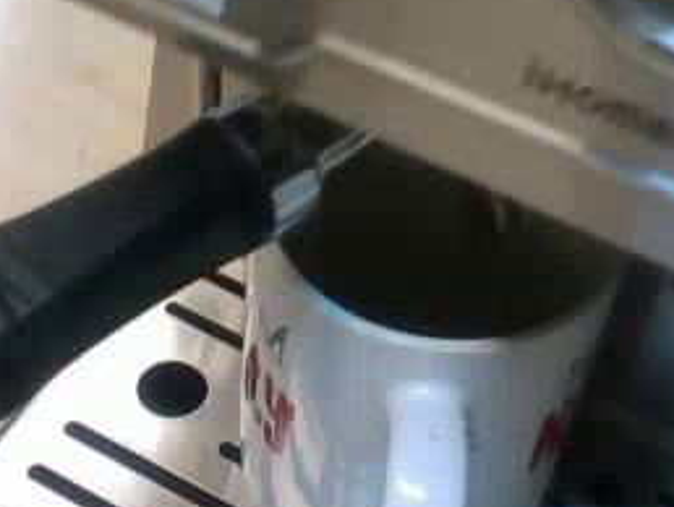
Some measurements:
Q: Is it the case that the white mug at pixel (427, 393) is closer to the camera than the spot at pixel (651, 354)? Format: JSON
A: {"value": true}
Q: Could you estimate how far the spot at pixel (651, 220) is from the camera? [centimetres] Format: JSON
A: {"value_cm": 22.9}
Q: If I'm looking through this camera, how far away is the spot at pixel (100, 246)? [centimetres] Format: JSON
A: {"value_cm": 26.3}
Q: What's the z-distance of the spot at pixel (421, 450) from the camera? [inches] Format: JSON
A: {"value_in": 12.3}
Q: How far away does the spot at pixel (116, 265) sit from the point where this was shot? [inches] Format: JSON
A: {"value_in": 10.4}
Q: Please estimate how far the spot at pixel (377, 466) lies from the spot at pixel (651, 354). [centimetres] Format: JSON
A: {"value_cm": 9.6}
